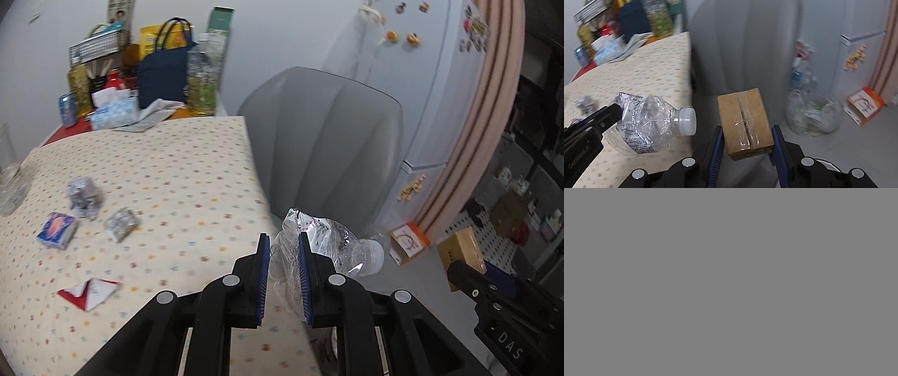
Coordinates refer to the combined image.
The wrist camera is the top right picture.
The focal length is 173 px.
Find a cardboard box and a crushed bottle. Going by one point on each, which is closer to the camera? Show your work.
Cardboard box: pixel (745, 123), depth: about 11.4 cm
Crushed bottle: pixel (648, 123), depth: about 16.0 cm
Depths: 11.4 < 16.0
Closer to the camera: cardboard box
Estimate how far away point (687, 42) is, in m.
0.55
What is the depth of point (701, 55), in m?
0.68
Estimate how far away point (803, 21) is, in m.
1.05
